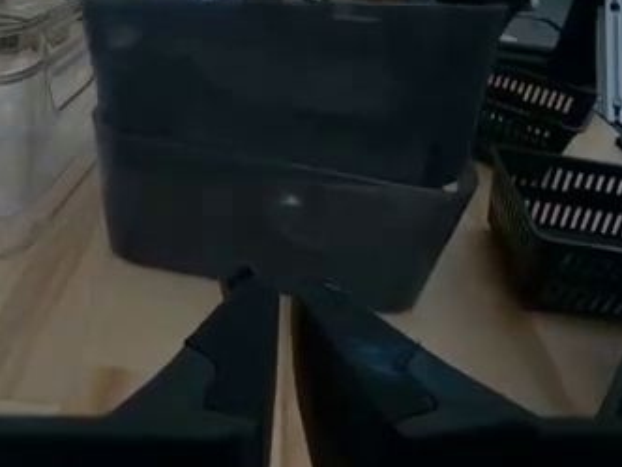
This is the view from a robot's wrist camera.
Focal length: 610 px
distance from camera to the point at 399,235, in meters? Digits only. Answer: 0.303
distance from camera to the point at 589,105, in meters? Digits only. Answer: 0.556
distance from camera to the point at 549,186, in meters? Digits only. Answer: 0.429
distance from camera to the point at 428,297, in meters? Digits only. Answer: 0.360
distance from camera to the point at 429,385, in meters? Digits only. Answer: 0.069
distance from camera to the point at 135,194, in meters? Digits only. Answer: 0.294
